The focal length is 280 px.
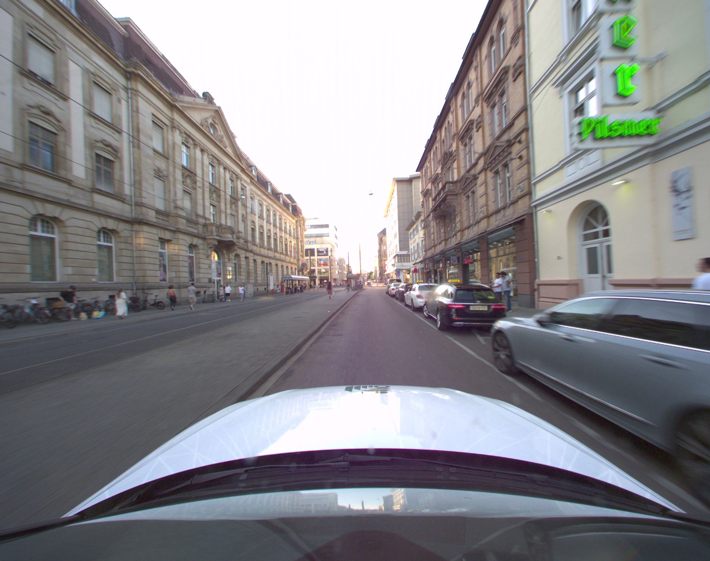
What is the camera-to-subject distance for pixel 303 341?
697 cm

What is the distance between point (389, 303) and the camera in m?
19.7

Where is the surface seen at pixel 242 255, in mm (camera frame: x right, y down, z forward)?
(-14268, -3117, 35844)

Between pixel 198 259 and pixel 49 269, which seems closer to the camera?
pixel 49 269

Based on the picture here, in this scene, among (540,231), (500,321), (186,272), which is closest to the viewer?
(500,321)

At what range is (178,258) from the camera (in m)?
23.9

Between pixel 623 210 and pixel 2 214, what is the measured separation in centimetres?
2459

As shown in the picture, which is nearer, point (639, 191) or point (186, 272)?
point (639, 191)

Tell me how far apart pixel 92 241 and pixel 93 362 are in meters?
16.2

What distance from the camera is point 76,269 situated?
54.3ft

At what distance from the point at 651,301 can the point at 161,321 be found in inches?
638

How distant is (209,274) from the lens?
28175 millimetres

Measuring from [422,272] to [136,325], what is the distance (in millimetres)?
27812

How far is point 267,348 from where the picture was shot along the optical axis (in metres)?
6.07

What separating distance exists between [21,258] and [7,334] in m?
5.59

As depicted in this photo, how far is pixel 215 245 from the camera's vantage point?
28.0m

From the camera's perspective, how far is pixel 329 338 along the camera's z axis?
7.72 metres

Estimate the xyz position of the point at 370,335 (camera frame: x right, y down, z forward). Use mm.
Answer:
(459, 1585, 8087)

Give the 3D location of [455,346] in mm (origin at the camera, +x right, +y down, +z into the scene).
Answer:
(2412, 1551, 6540)

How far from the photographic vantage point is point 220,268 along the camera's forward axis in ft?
103

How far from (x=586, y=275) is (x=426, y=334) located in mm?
6486

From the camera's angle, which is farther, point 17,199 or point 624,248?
point 17,199

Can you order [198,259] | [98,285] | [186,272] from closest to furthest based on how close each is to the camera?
[98,285] < [186,272] < [198,259]
